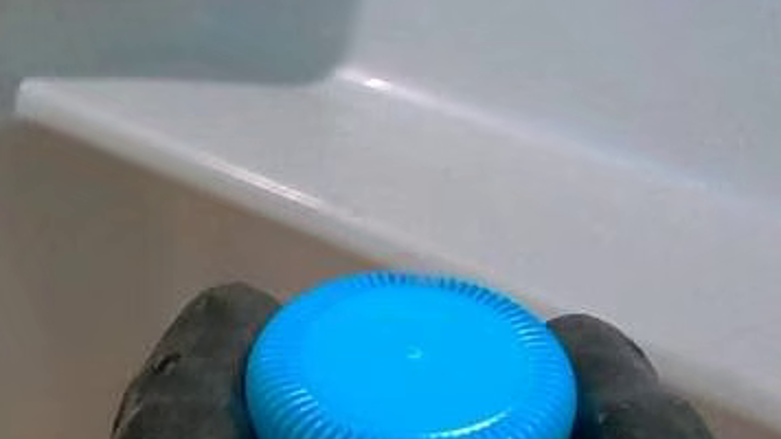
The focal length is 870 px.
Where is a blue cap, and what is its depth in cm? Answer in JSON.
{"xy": [411, 398], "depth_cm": 7.4}
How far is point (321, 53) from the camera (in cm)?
20.4
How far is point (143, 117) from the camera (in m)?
0.172
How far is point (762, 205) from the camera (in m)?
0.163
